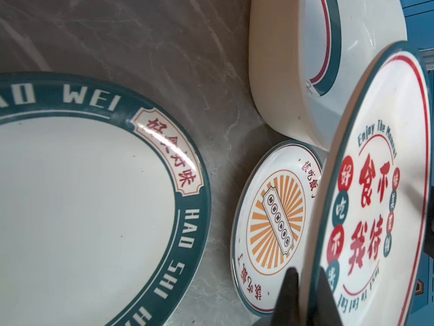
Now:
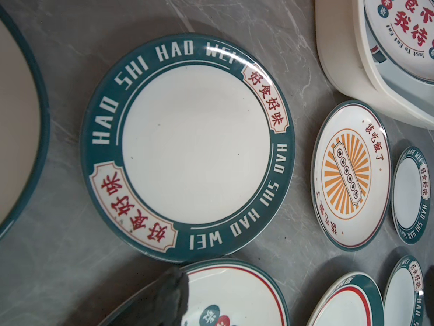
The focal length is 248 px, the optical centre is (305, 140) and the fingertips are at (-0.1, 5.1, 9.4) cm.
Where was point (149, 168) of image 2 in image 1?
out of view
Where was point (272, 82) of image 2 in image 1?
[180, 132]
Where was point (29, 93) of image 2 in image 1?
out of view
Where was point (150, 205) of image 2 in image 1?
out of view
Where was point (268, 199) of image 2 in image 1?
[167, 288]
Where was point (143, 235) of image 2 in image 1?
out of view
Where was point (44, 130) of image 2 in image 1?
out of view
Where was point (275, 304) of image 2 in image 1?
out of view
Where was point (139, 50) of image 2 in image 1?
out of view
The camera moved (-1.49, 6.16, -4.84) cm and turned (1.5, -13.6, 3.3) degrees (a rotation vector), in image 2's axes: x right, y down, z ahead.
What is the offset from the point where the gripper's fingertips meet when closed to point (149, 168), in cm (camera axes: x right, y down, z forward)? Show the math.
Match in image 1: out of view, so can't triangulate
Depth ≈ 19.7 cm
Right of the camera = (x - centre x) · depth / focal length = (149 - 305) · 19.7 / 248 = -12.4 cm
Down from the camera = (y - centre y) · depth / focal length = (168 - 140) · 19.7 / 248 = 2.2 cm
From the fingertips = (right, down, depth) - fingertips = (-12.4, 2.2, 19.7) - (-0.1, 5.1, 9.4) = (-12.3, -2.9, 10.3) cm
If I closed now, would that point be between the fingertips? no
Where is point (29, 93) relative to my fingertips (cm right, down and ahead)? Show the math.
Match in image 1: out of view, so can't triangulate
Depth ≈ 14.0 cm
Right of the camera ≈ -15.6 cm
Down from the camera ≈ -2.4 cm
From the fingertips = (right, down, depth) - fingertips = (-15.6, -2.4, 14.0) - (-0.1, 5.1, 9.4) = (-15.5, -7.5, 4.6) cm
If I closed now, would that point be between the fingertips? no
